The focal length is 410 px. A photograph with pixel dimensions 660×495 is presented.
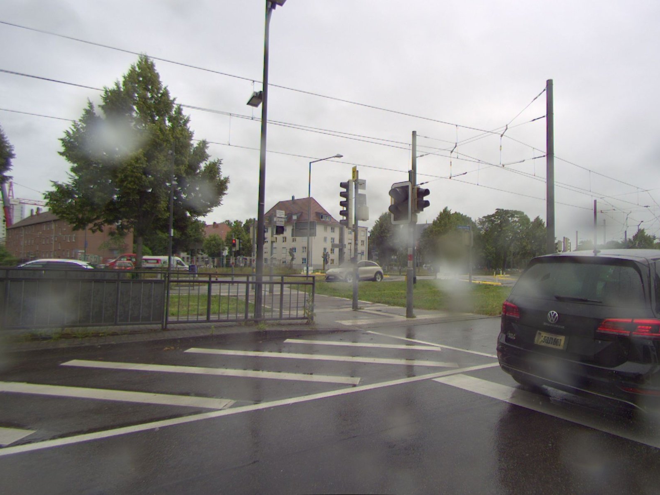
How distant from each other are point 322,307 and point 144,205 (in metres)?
20.2

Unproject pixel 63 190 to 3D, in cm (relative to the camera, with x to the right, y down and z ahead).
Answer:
(-1677, -343, 2658)

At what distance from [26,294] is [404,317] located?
695 centimetres

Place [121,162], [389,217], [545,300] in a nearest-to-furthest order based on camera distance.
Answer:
[545,300]
[389,217]
[121,162]

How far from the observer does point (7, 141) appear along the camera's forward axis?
26.2 meters

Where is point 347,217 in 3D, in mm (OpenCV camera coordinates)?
(518, -841, 11925)

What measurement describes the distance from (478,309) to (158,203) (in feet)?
86.0

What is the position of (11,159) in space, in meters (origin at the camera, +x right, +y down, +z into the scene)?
(-19.94, -5.34, 26.66)

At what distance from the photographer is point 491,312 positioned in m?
3.86

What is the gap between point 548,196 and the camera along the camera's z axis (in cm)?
1617

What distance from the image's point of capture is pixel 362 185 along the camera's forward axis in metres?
12.6

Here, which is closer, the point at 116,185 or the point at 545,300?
the point at 545,300

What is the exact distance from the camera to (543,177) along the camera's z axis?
16.4m

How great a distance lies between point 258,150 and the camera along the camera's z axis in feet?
26.5

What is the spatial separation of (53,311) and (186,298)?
287 inches

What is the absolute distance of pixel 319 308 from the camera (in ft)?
38.1

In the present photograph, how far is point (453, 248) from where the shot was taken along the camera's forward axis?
75.7m

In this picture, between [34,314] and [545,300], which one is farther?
[34,314]

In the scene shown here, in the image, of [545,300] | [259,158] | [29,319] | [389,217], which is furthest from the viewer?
[389,217]

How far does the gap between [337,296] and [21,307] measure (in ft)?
33.4

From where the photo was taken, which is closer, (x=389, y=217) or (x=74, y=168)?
(x=389, y=217)

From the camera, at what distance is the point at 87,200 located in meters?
27.5

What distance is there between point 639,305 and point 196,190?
98.4 feet
